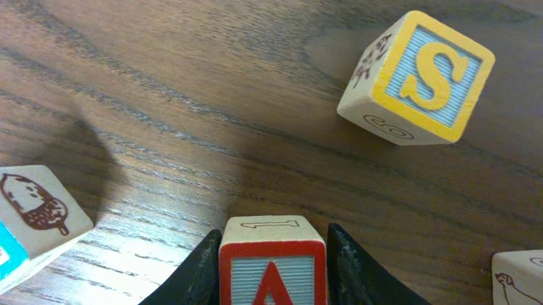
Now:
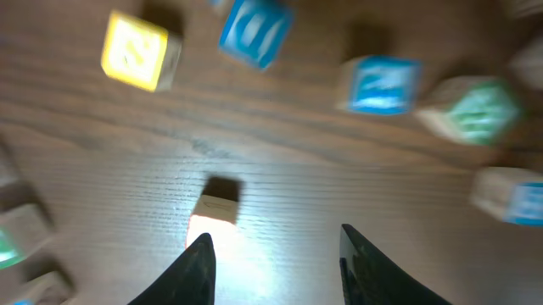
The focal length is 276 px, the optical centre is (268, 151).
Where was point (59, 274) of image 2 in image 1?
out of view
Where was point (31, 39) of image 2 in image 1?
out of view
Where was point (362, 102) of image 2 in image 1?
out of view
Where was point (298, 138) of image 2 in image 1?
out of view
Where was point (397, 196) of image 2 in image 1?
out of view
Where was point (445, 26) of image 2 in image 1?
out of view
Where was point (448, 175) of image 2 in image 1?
out of view
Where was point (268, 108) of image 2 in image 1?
out of view
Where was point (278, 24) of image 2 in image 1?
out of view
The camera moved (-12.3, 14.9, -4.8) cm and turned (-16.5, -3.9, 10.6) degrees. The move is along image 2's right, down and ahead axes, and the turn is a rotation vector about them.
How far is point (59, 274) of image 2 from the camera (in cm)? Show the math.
Same point in image 1: out of view, so can't triangulate
Depth ≈ 21.9 cm
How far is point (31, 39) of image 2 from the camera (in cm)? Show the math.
Same point in image 1: out of view, so can't triangulate
Depth ≈ 17.1 cm
